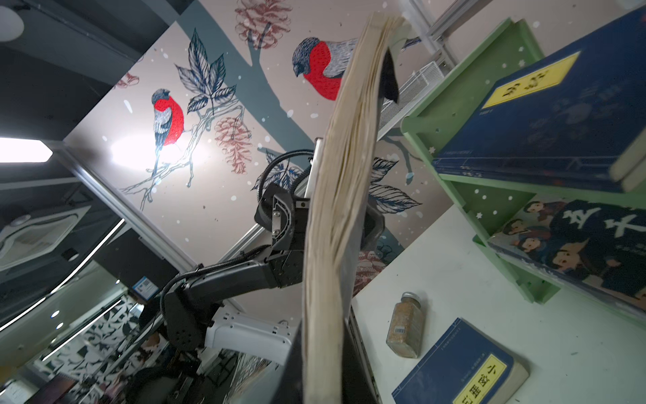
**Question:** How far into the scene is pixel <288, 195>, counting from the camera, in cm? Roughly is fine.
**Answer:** 28

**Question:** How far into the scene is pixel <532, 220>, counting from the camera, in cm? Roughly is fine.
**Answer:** 30

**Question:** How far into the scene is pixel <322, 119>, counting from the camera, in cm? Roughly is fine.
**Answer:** 72

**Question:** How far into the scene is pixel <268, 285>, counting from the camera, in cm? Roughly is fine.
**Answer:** 40

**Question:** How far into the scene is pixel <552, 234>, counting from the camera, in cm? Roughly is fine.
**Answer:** 27

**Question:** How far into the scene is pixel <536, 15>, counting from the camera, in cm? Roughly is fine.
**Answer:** 48

